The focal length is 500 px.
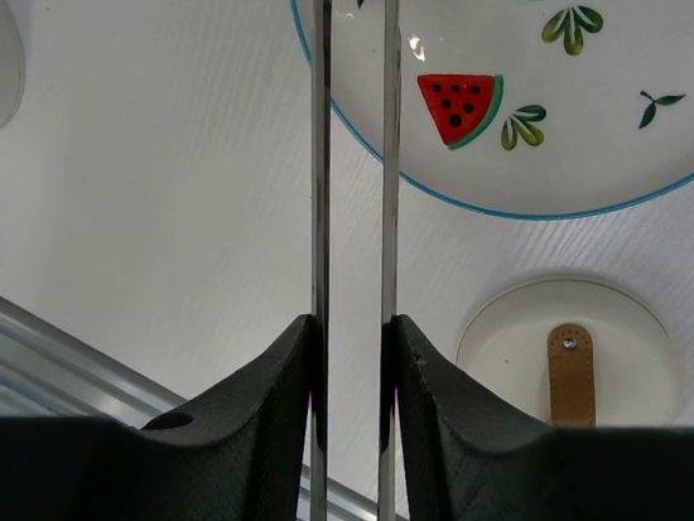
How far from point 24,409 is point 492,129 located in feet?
1.274

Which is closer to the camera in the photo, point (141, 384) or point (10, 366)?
point (141, 384)

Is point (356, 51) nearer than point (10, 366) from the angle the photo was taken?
Yes

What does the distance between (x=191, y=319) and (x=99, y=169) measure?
102mm

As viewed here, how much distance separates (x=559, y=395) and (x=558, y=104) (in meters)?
0.129

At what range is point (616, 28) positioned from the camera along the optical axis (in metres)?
0.186

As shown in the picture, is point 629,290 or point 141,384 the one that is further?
point 141,384

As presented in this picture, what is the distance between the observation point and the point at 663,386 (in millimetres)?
221

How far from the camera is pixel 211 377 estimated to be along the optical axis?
32.3 centimetres

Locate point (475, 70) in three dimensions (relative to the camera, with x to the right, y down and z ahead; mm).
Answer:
(54, -80, 205)

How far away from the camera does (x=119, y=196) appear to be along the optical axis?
0.936ft

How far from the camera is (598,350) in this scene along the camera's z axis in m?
0.221

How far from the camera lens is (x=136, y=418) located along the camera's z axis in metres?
0.353

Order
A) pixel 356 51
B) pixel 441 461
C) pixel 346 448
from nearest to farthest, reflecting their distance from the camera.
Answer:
pixel 441 461, pixel 356 51, pixel 346 448

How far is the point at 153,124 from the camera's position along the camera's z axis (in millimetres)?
261

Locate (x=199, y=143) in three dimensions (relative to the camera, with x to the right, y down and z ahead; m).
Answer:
(-0.076, -0.061, 0.258)

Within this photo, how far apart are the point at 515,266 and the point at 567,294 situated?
2.7 cm

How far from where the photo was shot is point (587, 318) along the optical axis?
0.721ft

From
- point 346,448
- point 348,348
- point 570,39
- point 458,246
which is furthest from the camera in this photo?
point 346,448

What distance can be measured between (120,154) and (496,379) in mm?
232

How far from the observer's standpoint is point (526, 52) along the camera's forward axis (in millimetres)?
197

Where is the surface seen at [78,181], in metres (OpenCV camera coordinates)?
(-0.155, -0.046, 0.288)

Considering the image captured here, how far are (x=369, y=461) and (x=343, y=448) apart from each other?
0.018 metres
